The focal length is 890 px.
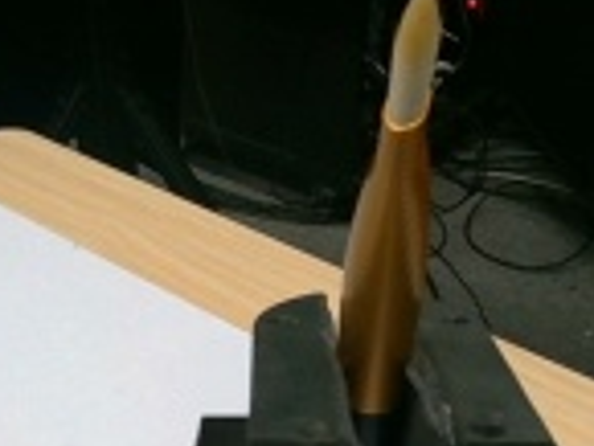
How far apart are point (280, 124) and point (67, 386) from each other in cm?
136.0

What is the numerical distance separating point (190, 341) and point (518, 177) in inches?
65.37

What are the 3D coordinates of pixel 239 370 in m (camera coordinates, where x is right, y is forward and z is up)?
(-0.027, 0.415, -0.070)

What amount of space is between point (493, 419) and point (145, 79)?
1.614m

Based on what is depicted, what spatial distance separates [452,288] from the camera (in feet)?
5.361

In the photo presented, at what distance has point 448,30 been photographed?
6.464 feet

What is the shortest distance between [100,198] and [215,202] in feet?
3.911

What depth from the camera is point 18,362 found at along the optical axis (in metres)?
0.414

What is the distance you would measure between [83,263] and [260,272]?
101 mm

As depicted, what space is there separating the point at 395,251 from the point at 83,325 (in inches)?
14.68

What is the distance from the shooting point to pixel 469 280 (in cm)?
165.4

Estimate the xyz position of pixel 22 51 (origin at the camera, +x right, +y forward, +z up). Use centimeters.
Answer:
(-44.2, 146.1, 27.3)

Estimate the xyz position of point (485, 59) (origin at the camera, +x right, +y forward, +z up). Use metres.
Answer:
(0.431, 2.100, 0.370)

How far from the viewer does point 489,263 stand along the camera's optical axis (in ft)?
5.605

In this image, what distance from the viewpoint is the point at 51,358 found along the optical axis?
419 mm

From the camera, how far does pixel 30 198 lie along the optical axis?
1.928ft

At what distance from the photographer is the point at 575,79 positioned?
2.039 metres

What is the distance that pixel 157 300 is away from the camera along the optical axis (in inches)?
18.13
